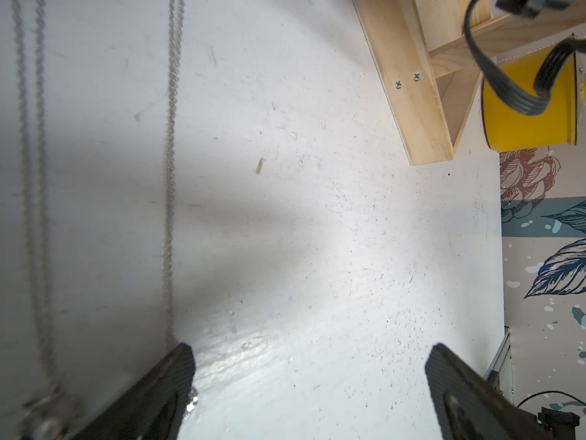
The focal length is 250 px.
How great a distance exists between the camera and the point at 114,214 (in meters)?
0.09

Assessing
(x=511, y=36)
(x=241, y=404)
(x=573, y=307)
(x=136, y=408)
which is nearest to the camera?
(x=136, y=408)

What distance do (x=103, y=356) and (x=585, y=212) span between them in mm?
801

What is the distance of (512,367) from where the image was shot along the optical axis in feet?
1.98

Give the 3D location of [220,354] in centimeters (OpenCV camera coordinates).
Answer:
(-3.1, 5.5, 11.1)

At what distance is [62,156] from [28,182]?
0.035 feet

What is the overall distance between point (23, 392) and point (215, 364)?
0.182 feet

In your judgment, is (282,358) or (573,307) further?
(573,307)

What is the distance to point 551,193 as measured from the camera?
1.741 ft

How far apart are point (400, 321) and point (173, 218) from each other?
0.675ft

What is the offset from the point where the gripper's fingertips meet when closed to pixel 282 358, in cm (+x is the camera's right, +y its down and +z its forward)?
(-1.2, 1.9, 3.6)

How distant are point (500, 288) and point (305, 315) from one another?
61.1cm

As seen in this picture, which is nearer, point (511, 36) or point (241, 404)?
point (241, 404)

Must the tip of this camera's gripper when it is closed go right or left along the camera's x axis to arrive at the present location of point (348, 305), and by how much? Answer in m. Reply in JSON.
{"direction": "right", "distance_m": 0.033}

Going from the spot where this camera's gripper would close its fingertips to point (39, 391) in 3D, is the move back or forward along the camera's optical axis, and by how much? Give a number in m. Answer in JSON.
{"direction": "back", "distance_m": 0.020}

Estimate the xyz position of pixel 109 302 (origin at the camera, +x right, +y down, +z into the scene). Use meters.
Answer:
(-0.060, 0.026, 0.086)

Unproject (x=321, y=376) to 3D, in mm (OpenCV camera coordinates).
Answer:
(18, 89, 151)

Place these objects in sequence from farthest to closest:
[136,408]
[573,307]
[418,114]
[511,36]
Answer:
[573,307]
[418,114]
[511,36]
[136,408]

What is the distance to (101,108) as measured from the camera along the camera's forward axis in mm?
85

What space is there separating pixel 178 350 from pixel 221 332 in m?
0.02

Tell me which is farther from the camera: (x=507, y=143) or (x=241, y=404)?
(x=507, y=143)

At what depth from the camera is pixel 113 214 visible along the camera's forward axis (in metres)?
0.09

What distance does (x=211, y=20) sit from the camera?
0.355ft

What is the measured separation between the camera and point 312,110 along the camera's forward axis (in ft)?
0.49

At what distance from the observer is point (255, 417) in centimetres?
12.1

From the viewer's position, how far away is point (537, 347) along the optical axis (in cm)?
56.2

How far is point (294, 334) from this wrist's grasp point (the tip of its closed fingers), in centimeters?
4.3
